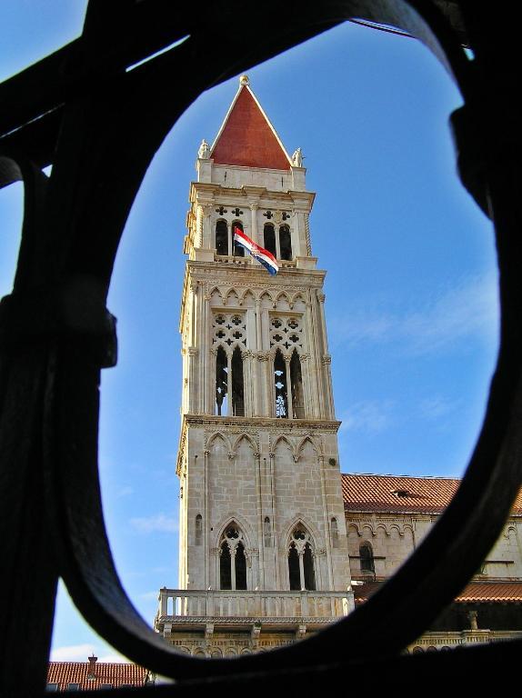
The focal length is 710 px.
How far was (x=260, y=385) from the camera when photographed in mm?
22688

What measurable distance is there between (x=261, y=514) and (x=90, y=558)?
2003 cm

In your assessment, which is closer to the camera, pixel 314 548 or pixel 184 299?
pixel 314 548

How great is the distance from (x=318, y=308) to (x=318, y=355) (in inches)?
73.6

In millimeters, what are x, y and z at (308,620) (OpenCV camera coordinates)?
(1233, 7012, 18438)

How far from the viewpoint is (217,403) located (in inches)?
942

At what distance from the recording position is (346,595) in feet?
62.8

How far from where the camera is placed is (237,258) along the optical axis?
83.2 ft

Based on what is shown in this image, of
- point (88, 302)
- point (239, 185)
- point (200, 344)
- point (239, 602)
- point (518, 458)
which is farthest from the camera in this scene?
point (239, 185)

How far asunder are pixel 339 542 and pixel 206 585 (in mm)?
3997

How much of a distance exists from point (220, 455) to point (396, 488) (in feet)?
33.8

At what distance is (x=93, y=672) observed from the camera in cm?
3166

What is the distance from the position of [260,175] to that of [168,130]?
2764cm

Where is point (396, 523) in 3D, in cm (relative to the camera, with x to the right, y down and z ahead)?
(487, 627, 2558)

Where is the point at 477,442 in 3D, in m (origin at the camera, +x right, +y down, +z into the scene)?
(0.21, 0.09, 0.69)

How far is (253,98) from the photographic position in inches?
1323

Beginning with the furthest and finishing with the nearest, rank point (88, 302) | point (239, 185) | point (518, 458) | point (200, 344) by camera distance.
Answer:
1. point (239, 185)
2. point (200, 344)
3. point (88, 302)
4. point (518, 458)

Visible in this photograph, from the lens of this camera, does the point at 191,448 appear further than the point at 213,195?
No

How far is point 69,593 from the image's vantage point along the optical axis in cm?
84

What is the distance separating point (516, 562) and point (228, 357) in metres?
12.7

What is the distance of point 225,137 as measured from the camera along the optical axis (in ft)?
98.4

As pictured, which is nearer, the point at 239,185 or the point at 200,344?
the point at 200,344

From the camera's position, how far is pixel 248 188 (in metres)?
26.9
